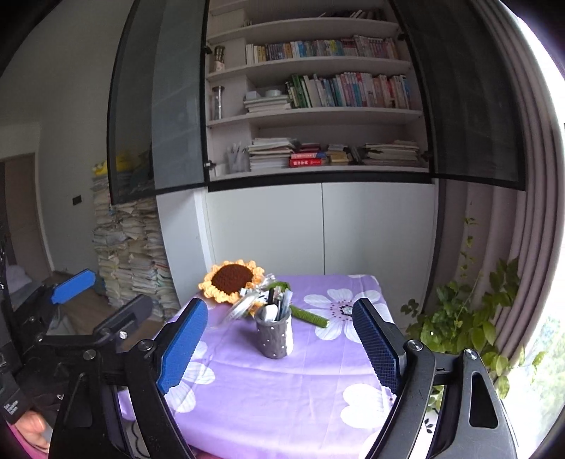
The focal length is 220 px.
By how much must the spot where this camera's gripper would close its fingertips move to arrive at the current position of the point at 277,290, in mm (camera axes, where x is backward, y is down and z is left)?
(-288, 58, 8)

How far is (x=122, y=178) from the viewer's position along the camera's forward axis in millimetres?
484

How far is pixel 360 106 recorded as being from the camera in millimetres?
838

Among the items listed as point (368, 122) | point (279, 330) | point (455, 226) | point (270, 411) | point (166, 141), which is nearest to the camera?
point (270, 411)

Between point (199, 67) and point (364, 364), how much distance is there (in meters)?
1.289

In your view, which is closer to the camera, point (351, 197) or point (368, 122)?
point (351, 197)

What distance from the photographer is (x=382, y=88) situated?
2.585 feet

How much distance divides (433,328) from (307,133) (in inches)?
42.19

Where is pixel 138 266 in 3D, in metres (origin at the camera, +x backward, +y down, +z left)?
(-1.188, 0.163, 0.920)

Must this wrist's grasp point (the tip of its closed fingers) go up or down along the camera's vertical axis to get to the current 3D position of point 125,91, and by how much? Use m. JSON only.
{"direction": "up", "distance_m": 0.492}

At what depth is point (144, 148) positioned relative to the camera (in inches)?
21.95

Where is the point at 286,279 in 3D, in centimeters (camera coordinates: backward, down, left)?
(-73.0, 12.9, -1.8)

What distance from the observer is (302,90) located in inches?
33.80

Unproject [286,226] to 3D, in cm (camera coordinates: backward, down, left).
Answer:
(-91.9, -6.5, -2.6)

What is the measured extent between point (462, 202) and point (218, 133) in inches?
44.25

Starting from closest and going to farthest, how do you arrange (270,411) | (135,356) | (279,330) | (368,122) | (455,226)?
(135,356), (270,411), (279,330), (455,226), (368,122)

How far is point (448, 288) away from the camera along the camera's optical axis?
509 mm

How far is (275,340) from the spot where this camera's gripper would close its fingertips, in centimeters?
29.2

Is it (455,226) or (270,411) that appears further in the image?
(455,226)

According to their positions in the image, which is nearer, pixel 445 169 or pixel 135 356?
pixel 135 356

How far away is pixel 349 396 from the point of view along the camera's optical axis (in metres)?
0.285

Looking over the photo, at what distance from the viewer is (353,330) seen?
0.454 m

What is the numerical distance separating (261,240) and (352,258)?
412 mm

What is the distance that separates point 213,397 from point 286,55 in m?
1.347

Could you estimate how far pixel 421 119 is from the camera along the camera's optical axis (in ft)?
2.359

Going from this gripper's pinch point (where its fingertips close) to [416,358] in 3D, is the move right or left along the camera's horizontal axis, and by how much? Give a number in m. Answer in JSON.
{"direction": "right", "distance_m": 0.053}

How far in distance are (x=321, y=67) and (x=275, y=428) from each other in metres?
1.252
